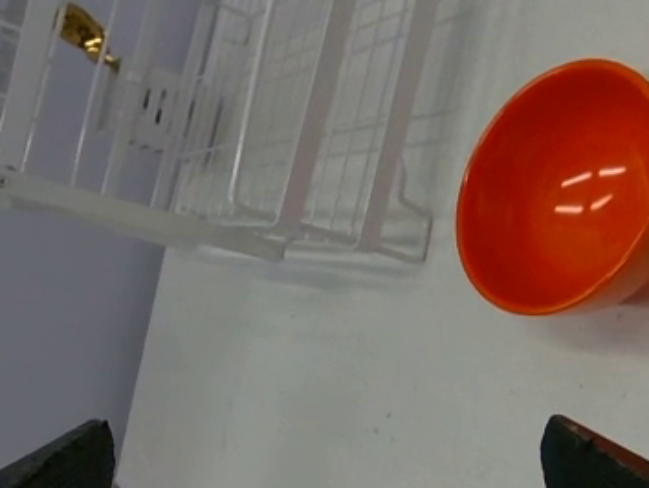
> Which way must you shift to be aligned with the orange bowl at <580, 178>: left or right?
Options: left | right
right
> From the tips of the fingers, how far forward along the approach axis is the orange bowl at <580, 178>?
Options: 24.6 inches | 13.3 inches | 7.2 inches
7.2 inches
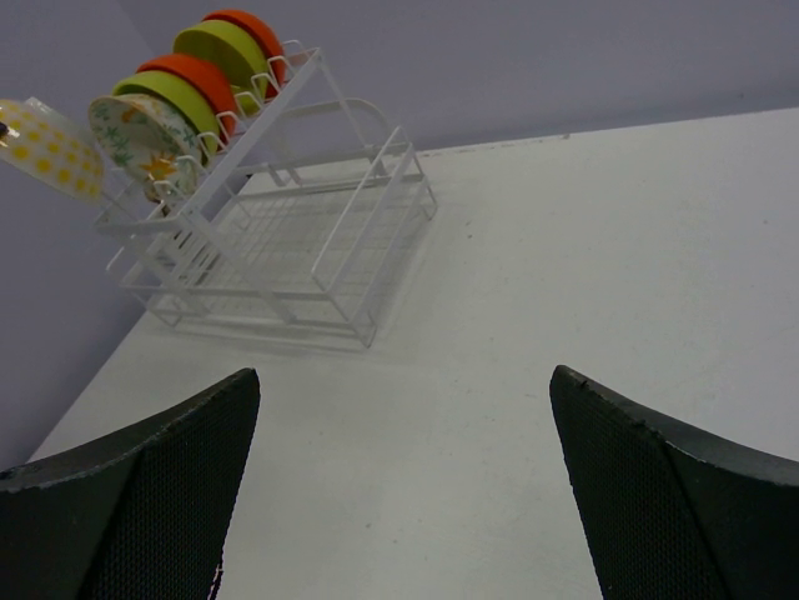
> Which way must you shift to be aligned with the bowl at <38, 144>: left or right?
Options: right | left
left
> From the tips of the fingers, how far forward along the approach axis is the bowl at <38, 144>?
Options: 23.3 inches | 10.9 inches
10.9 inches
